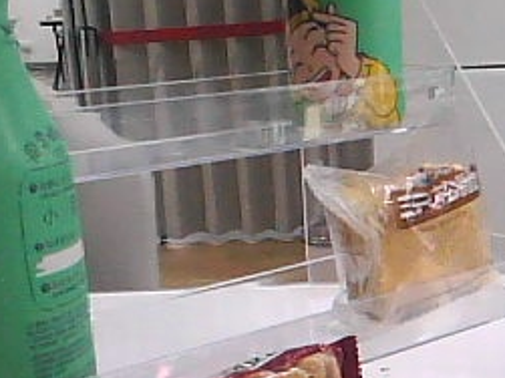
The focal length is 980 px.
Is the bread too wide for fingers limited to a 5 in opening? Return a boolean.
false
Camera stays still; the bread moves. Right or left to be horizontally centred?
left
